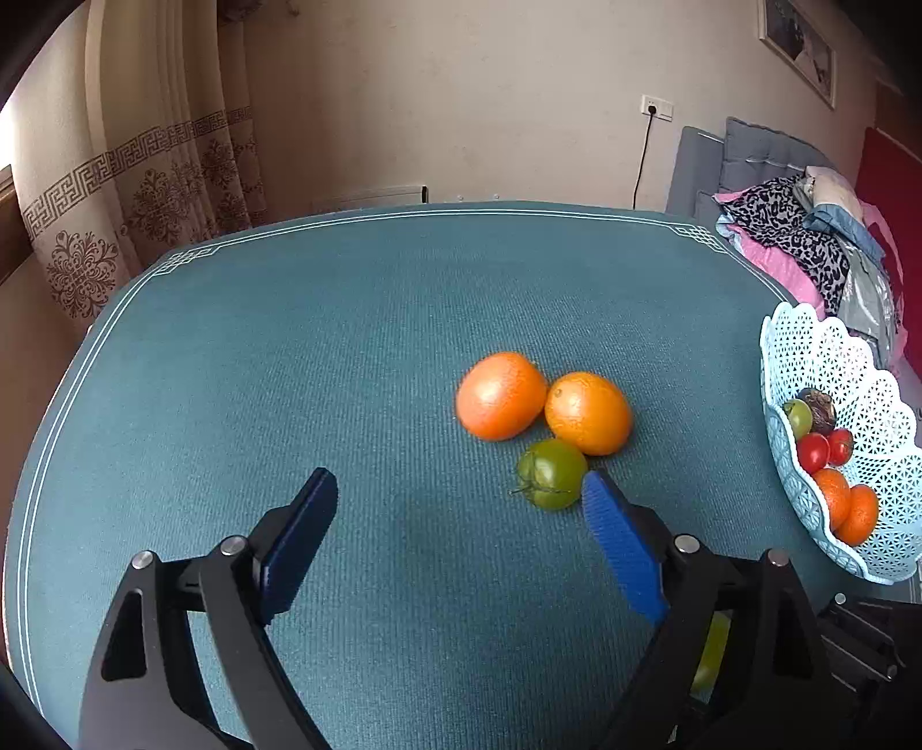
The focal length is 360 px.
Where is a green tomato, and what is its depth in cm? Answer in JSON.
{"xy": [552, 467], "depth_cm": 12.9}
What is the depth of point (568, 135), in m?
1.07
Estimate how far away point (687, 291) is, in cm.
26.9
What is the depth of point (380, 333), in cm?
21.4
